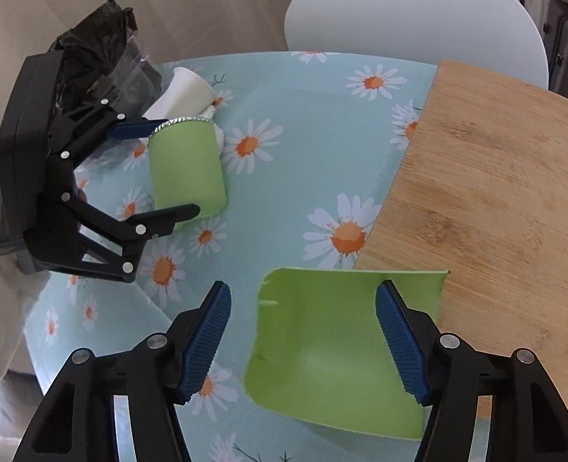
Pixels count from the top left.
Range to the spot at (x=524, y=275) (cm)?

11.1 cm.

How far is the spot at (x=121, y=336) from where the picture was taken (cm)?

Looks like 22.4 cm.

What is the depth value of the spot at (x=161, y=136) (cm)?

Maybe 21.3 cm.

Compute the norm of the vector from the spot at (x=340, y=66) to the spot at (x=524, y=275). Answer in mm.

Estimated: 252 mm.

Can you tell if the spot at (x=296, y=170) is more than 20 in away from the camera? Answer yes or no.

No.

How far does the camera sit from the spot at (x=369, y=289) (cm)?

Roughly 11.3 cm.

